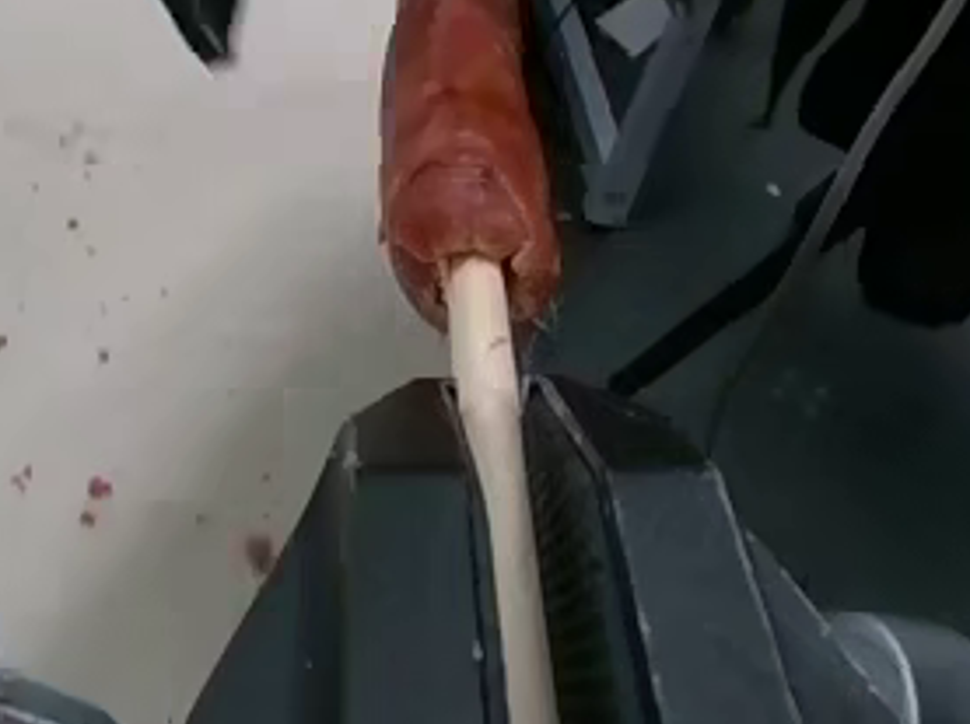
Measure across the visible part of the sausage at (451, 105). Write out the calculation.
True span ≈ 1.5 cm
Edges: (383, 111), (527, 100)
Apparent span = sqrt((527 - 383)^2 + (111 - 100)^2) = 144 px
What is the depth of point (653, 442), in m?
0.080
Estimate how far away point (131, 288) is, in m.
0.352
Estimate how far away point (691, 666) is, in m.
0.065
